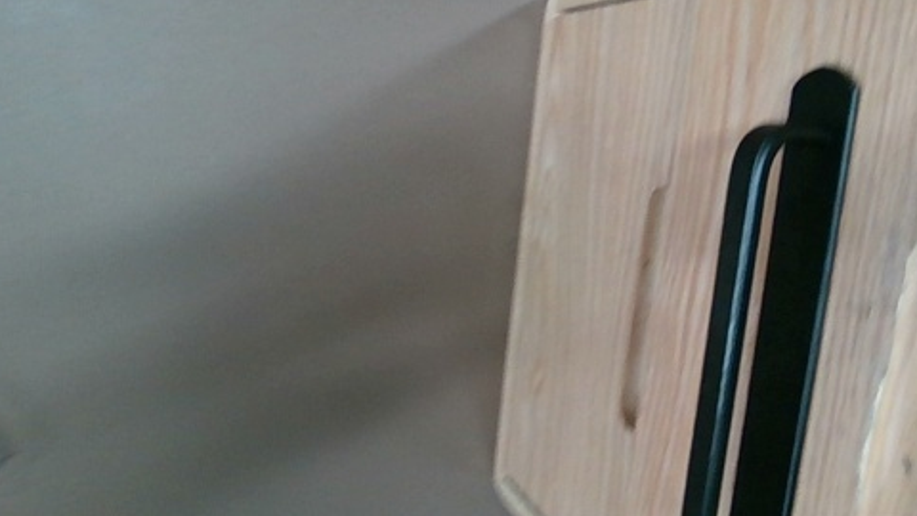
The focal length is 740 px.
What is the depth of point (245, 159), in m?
0.420
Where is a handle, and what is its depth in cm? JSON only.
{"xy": [818, 130], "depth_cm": 25.2}
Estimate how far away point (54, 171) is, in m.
0.382
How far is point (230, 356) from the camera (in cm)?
43.6
